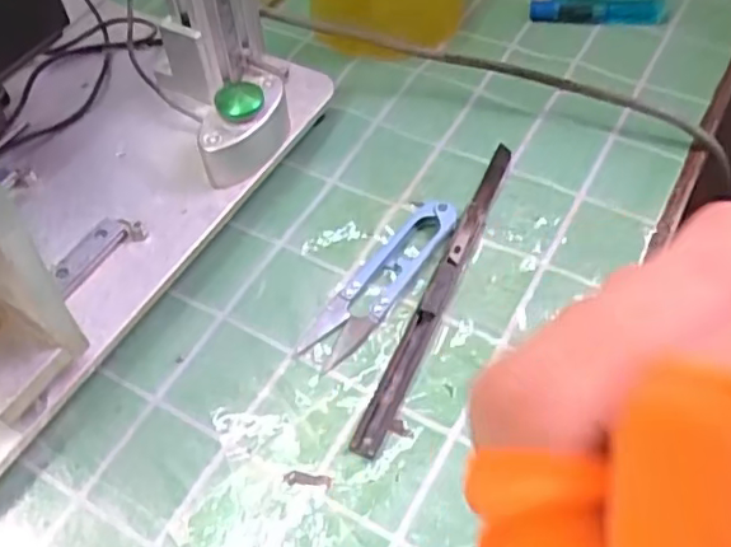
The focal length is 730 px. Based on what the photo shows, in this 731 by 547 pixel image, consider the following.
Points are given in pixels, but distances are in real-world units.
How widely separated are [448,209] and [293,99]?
10.6 centimetres

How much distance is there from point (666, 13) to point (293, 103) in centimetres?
23.2

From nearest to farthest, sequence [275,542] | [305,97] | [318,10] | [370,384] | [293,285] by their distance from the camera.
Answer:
[275,542]
[370,384]
[293,285]
[305,97]
[318,10]

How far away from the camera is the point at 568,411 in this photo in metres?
0.10

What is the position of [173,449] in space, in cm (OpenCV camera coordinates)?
(-7.8, 7.1, 29.4)

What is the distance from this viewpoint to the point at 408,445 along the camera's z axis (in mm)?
291

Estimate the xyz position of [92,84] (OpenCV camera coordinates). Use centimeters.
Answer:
(-15.0, -10.4, 39.6)

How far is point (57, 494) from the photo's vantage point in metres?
0.28

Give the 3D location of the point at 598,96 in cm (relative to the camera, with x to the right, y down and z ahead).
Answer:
(12.1, -9.2, 38.5)

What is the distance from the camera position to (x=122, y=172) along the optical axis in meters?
0.36

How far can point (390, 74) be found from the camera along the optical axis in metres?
0.43

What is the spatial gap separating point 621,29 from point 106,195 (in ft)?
1.02

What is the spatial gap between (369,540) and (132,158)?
0.22 metres

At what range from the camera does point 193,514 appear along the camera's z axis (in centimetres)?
27.7

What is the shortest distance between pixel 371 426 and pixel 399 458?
0.057ft

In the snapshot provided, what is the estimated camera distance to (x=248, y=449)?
293mm

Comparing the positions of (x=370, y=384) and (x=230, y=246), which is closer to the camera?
(x=370, y=384)

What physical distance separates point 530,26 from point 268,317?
9.61 inches

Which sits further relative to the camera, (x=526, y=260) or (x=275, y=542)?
(x=526, y=260)

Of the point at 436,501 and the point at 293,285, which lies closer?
the point at 436,501

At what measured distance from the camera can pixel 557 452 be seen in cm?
9.7

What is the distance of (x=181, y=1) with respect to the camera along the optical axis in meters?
0.35

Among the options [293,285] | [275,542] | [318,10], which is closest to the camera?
[275,542]
